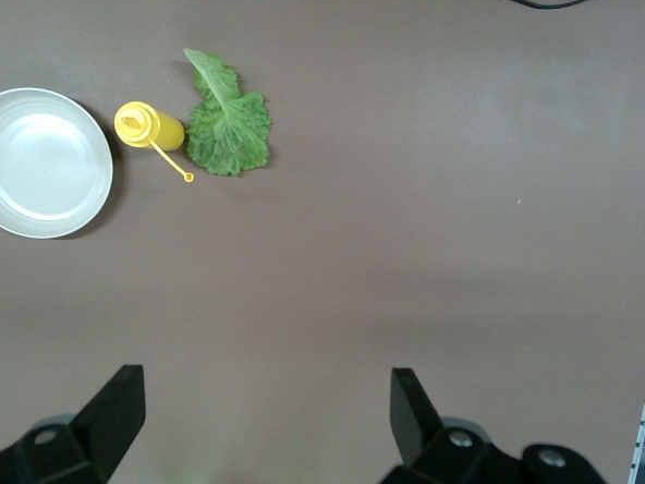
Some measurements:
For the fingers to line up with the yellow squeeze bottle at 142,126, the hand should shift 14.9 centimetres left.
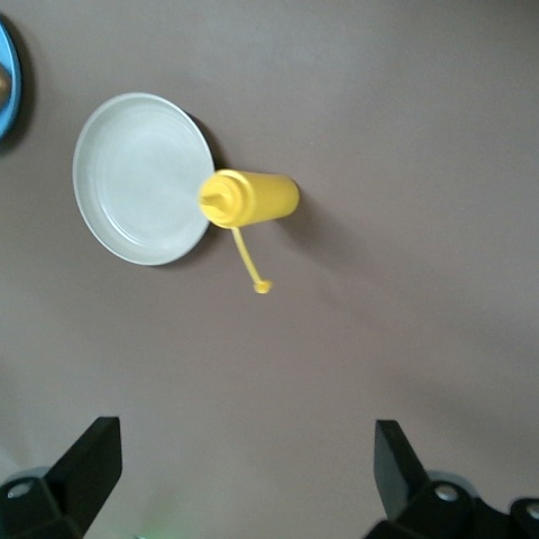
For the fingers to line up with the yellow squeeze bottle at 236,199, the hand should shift 2.2 centimetres left.
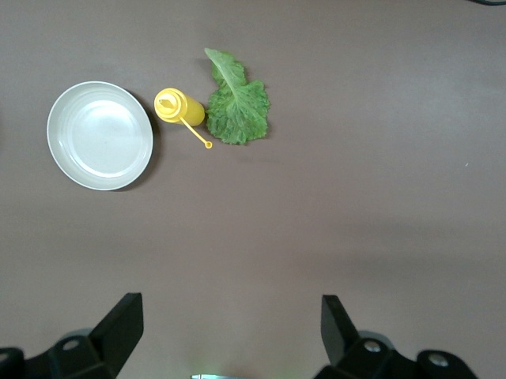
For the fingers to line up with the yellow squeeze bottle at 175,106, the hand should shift 9.7 centimetres left.
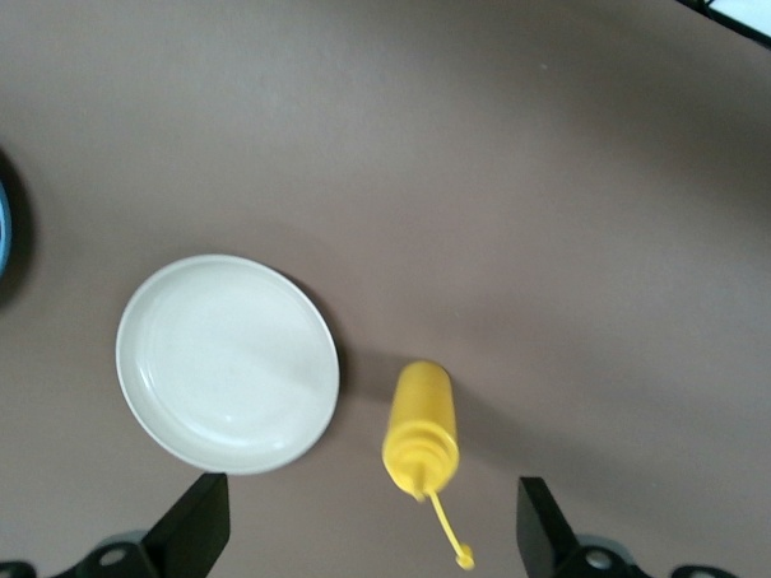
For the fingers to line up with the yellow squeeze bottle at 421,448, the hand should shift 1.8 centimetres right.
